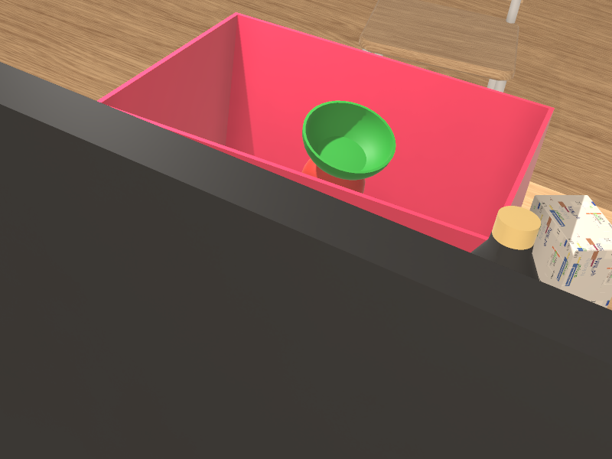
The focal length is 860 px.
(1) Estimate the distance between the camera and the bowl located at x=347, y=140. In inches, please.
Solution: Roughly 38.7 inches
(2) Checking: how far is the bowl located at x=347, y=140 from the spot at x=255, y=57? In inches, please.
Solution: Roughly 7.3 inches
(3) ok so the spot at x=337, y=372 and the spot at x=373, y=191, which one is further away from the camera in this shot
Solution: The spot at x=373, y=191
(4) Given the spot at x=398, y=147 and the spot at x=336, y=252, return the one closer to the camera.
Solution: The spot at x=336, y=252
(5) Of the spot at x=404, y=120 and the spot at x=555, y=252, which is a longer way from the camera?
Solution: The spot at x=404, y=120
